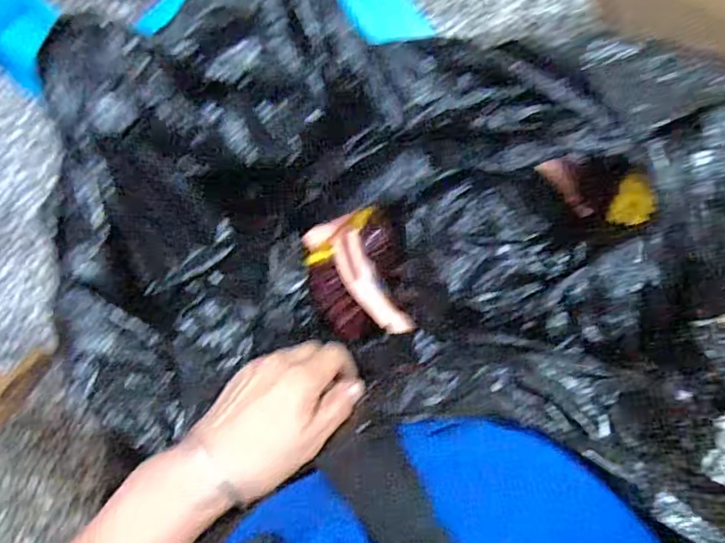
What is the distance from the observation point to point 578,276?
358 millimetres

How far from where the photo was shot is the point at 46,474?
0.84 meters

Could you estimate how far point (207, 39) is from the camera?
361 mm

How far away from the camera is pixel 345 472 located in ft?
0.96

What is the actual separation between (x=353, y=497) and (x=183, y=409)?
146mm

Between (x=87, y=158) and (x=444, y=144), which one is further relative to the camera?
(x=444, y=144)

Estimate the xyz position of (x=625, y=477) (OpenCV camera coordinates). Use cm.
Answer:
(14.1, 11.0, 29.3)

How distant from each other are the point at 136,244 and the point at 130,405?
4.24 inches

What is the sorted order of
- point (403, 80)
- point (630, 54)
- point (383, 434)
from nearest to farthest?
point (383, 434), point (630, 54), point (403, 80)

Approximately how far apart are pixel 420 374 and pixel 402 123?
0.19m

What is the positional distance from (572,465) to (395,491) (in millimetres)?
100

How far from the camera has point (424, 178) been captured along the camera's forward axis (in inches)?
16.85

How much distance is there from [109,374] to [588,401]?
30.3 cm

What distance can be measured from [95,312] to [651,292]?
0.35 meters

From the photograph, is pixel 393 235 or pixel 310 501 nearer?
pixel 310 501

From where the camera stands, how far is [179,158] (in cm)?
38.0

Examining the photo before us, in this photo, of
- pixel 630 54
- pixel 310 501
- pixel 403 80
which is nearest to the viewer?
pixel 310 501

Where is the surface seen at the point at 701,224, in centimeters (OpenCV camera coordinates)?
(20.9, -2.9, 33.7)

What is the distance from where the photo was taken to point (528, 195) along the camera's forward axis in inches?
16.41

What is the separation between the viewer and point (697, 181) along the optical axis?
1.106 ft

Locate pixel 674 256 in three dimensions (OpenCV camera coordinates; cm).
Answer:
(19.5, -0.9, 34.2)

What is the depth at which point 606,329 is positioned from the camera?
0.36 meters

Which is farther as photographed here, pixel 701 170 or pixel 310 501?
pixel 701 170
